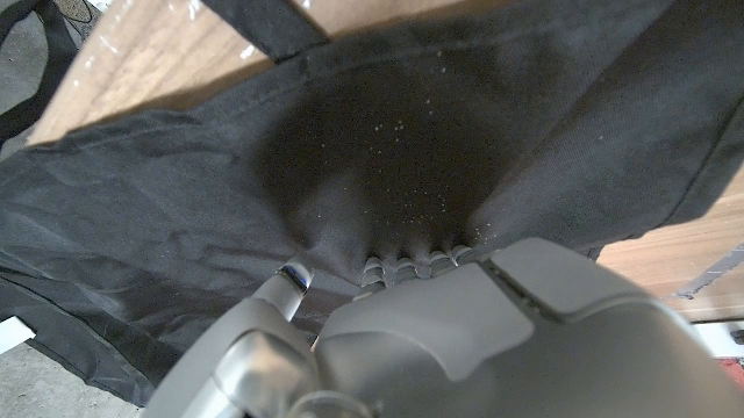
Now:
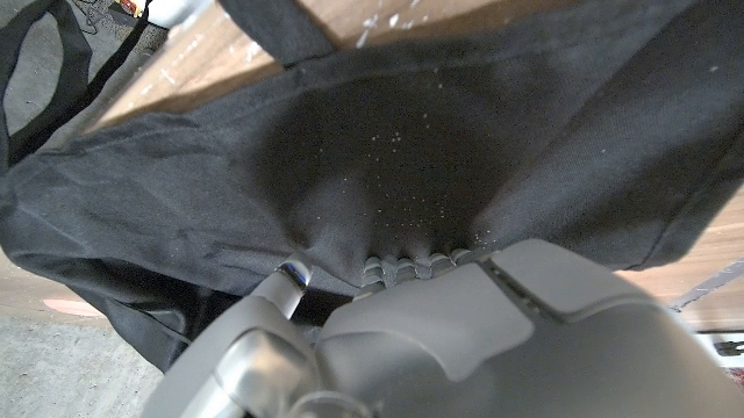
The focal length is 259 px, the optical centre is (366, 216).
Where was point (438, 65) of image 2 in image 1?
moved
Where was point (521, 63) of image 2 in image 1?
moved
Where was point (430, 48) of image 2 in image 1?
moved
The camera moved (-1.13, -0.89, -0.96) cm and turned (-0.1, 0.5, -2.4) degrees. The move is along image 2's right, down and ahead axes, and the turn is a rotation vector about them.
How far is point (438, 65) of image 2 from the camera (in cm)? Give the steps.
In image 1: it moved, so can't triangulate
Depth by eye ~ 7.1 cm
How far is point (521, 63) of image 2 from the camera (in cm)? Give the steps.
In image 1: it moved, so can't triangulate
Depth by eye ~ 6.8 cm
